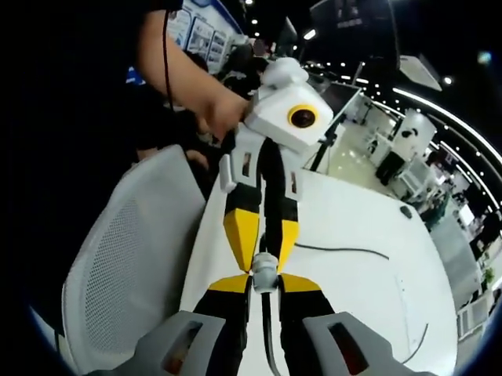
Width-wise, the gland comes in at 1.8 centimeters.
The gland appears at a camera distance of 11.2 centimeters.
